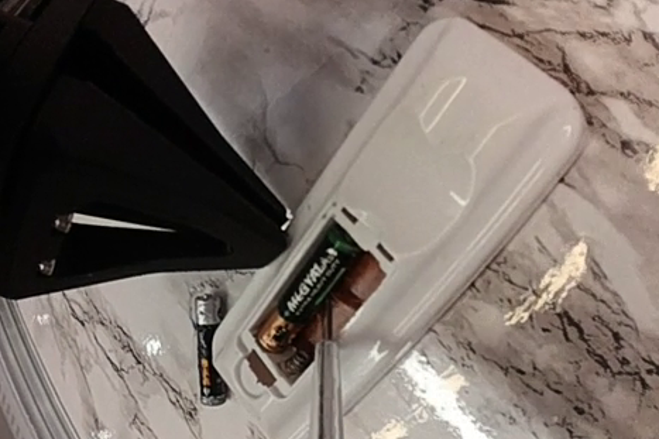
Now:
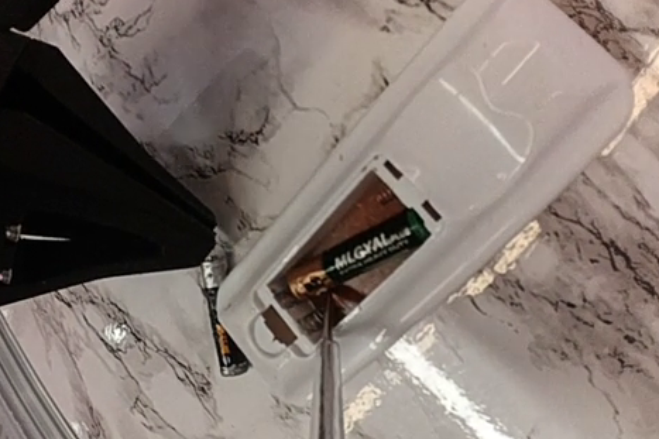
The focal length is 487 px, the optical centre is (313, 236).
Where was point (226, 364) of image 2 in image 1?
[206, 395]
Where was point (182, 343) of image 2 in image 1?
[175, 370]
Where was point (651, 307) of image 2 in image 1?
[603, 380]
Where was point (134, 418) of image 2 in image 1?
[132, 434]
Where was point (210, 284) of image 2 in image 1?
[202, 321]
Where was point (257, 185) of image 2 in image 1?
hidden
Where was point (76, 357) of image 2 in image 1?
[86, 372]
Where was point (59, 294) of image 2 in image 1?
[75, 312]
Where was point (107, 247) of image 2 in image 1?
moved
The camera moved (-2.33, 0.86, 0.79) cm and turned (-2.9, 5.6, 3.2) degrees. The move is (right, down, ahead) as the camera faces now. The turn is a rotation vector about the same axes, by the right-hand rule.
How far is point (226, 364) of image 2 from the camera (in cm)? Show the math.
Same point in image 1: (206, 395)
Lens distortion: too large to triangulate
Depth ≈ 16.4 cm
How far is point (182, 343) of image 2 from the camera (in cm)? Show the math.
Same point in image 1: (175, 370)
Lens distortion: too large to triangulate
Depth ≈ 18.6 cm
